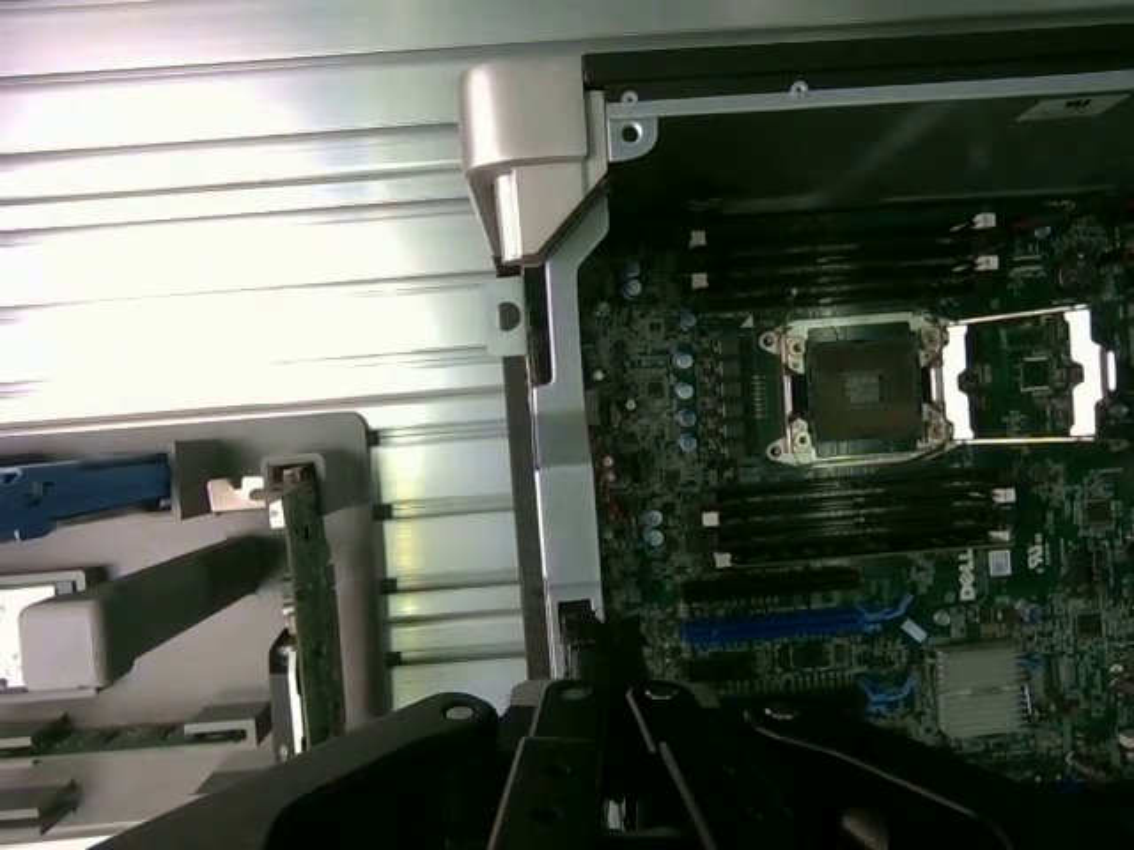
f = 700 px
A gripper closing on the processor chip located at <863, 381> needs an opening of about 5.6 centimetres.
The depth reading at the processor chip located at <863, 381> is 35.1 centimetres.
